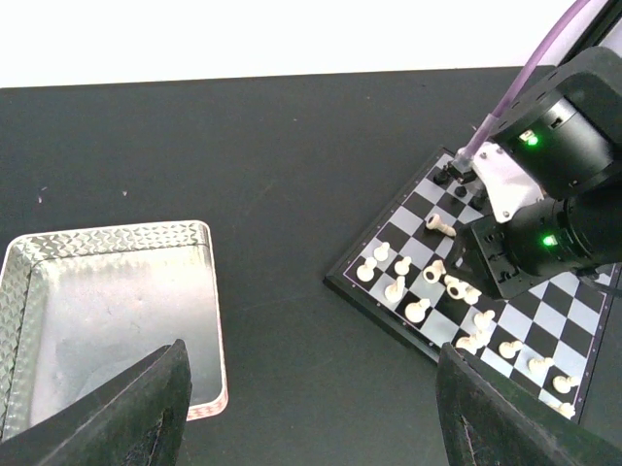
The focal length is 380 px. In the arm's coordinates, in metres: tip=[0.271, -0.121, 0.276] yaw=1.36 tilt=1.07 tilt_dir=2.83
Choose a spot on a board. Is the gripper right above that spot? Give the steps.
Board: pixel (558, 317)
Where the gripper would land: (259, 458)
Offset right in the image ≈ 0.314 m
Offset up in the image ≈ 0.138 m
Image right, in the arm's axes = (cos(yaw), sin(yaw)) = (cos(1.36), sin(1.36)) = (0.209, 0.978)
Image up, in the arm's axes = (-sin(yaw), cos(yaw)) = (-0.978, 0.209)
Move = offset right * image right + offset up * image up = 0.314 * (0.209, 0.978) + 0.138 * (-0.978, 0.209) = (-0.069, 0.336) m
New position = tip + move = (0.271, -0.121) + (-0.069, 0.336) = (0.202, 0.215) m
Length of the move = sqrt((-0.069)^2 + 0.336^2) = 0.343 m
Lined up (within 0.02 m)? 0.343 >= 0.02, so no
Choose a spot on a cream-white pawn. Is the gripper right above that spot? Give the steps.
Cream-white pawn: pixel (365, 271)
Where the gripper would land: (259, 458)
Offset right in the image ≈ 0.095 m
Offset up in the image ≈ 0.172 m
Image right, in the arm's axes = (cos(yaw), sin(yaw)) = (cos(1.36), sin(1.36)) = (0.209, 0.978)
Image up, in the arm's axes = (-sin(yaw), cos(yaw)) = (-0.978, 0.209)
Move = offset right * image right + offset up * image up = 0.095 * (0.209, 0.978) + 0.172 * (-0.978, 0.209) = (-0.148, 0.129) m
New position = tip + move = (0.271, -0.121) + (-0.148, 0.129) = (0.123, 0.008) m
Length of the move = sqrt((-0.148)^2 + 0.129^2) = 0.196 m
Lined up (within 0.02 m)? 0.196 >= 0.02, so no
